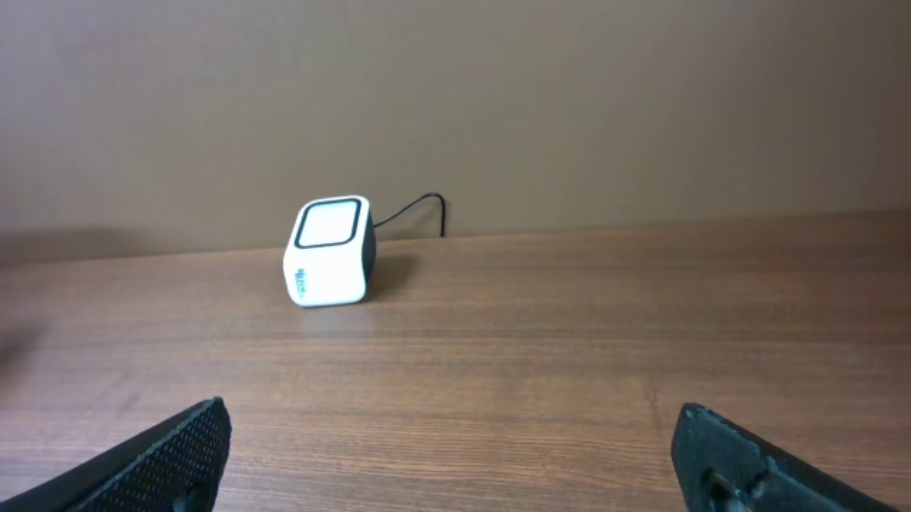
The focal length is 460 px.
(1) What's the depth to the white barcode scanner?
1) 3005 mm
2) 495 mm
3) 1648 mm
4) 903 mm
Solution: 2)
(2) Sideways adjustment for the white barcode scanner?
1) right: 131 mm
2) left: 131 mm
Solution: 2)
